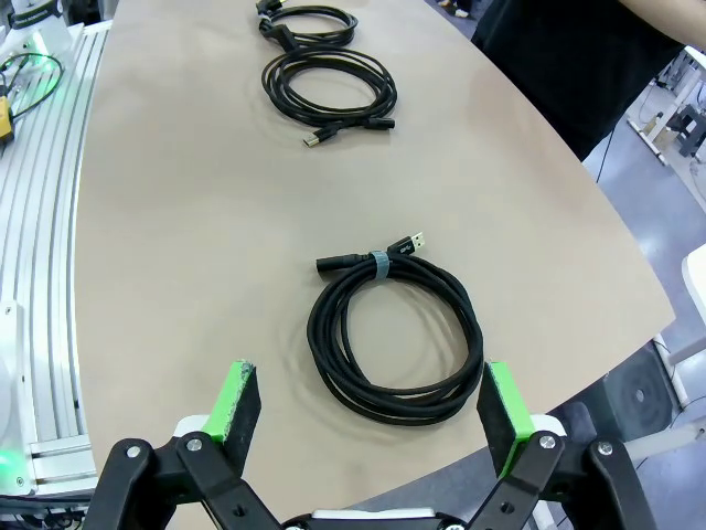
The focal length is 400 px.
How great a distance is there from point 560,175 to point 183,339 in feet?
1.490

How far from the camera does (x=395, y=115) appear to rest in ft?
1.442

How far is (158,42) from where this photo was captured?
0.465 m

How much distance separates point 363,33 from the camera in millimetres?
541

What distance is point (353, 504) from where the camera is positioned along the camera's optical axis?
236 millimetres

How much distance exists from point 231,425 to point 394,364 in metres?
0.203

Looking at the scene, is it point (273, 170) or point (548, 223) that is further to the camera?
point (548, 223)

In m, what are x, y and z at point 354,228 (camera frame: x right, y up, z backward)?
(0.000, 0.040, -0.347)

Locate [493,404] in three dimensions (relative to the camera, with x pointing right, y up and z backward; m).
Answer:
(0.044, -0.041, -0.116)

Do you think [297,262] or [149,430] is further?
[297,262]

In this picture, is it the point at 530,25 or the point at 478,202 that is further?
the point at 530,25

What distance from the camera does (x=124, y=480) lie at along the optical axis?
0.072 m

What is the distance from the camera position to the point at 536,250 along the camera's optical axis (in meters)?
0.373

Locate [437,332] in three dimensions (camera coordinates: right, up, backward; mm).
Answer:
(66, -47, -310)

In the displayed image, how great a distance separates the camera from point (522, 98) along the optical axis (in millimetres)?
522

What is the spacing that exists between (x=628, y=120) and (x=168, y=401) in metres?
3.460

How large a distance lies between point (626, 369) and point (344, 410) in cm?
94.1

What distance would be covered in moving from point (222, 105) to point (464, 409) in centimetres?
39.2

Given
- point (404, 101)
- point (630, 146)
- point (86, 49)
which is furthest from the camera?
point (630, 146)

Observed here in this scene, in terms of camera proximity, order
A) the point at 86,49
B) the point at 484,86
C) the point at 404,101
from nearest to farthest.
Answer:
the point at 404,101 → the point at 484,86 → the point at 86,49

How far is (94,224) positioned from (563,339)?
1.434 feet

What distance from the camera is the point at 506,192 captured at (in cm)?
40.6

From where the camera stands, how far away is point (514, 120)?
0.485 metres
